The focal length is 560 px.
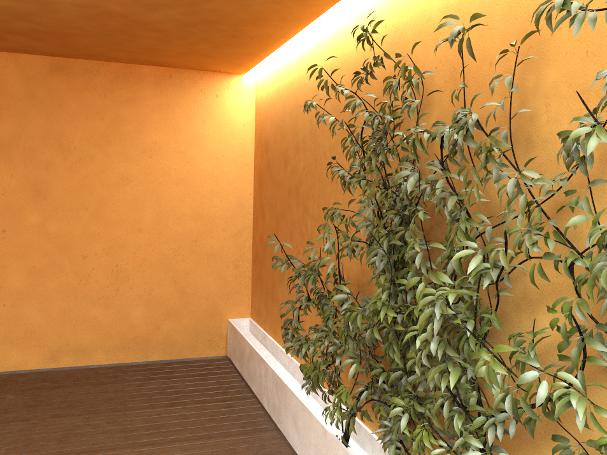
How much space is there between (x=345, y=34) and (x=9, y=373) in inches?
172

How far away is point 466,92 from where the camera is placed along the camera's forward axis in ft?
8.17

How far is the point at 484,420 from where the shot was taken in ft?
6.37

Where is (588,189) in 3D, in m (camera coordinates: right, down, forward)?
(0.94, -0.13, 1.86)

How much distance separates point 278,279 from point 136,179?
180cm

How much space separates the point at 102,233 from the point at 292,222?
6.77 ft

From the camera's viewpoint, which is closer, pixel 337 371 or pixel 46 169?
pixel 337 371

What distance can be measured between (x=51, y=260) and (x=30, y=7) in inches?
98.9

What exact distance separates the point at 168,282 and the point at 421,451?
4090 millimetres

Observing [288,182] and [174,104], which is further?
[174,104]

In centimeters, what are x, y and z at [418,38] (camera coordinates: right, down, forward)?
(58, -96, 288)

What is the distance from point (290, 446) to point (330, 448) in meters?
0.76

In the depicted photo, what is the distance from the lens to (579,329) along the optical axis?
1678 mm

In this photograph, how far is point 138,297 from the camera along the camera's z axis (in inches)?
226

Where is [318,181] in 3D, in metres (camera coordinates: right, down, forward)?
(0.11, -0.34, 4.20)

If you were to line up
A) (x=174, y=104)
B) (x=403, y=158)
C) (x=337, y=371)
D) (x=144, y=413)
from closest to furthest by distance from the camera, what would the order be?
(x=403, y=158), (x=337, y=371), (x=144, y=413), (x=174, y=104)

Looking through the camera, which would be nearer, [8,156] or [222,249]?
[8,156]

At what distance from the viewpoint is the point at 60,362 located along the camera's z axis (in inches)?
218

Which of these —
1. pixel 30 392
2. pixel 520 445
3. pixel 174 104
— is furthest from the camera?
pixel 174 104

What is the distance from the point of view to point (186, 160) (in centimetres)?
580

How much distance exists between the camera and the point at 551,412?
1.74 meters

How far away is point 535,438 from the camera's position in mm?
2085

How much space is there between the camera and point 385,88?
270 cm
